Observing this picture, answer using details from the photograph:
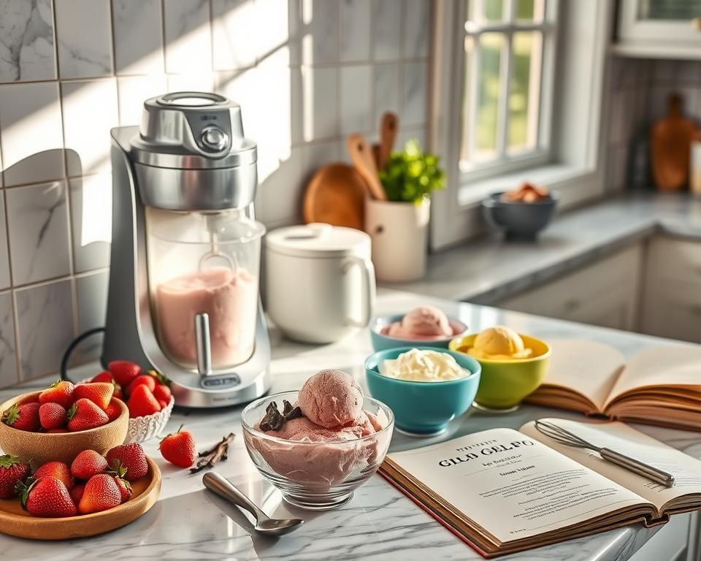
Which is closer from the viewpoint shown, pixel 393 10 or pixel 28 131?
pixel 28 131

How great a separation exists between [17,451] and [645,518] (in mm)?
701

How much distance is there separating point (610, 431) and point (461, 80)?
1196mm

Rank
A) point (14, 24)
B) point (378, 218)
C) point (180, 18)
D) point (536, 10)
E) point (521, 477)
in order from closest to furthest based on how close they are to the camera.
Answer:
1. point (521, 477)
2. point (14, 24)
3. point (180, 18)
4. point (378, 218)
5. point (536, 10)

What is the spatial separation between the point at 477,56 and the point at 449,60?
19.4 inches

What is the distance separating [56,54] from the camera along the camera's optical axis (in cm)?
132

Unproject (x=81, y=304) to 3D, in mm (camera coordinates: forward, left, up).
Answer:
(1431, 429, -38)

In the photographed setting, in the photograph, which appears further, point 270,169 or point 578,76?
point 578,76

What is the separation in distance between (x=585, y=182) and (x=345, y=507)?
2.09 metres

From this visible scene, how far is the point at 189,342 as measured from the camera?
4.21 feet

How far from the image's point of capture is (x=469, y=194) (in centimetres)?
247

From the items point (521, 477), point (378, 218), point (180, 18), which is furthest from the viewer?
point (378, 218)

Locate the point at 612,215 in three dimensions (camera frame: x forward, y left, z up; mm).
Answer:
(2721, -794, 198)

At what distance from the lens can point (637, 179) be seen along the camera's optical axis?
10.3ft

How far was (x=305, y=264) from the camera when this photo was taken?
1525 mm

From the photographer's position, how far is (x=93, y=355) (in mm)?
1463

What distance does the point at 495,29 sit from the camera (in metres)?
2.62

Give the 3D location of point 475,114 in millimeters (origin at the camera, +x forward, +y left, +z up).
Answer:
(2652, -368, 491)

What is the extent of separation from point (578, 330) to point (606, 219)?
3.67 feet

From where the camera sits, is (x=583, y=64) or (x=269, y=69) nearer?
(x=269, y=69)

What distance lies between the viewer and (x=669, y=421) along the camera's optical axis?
1.26 metres

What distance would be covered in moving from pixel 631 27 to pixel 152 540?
240 cm

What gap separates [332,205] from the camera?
1.87 m
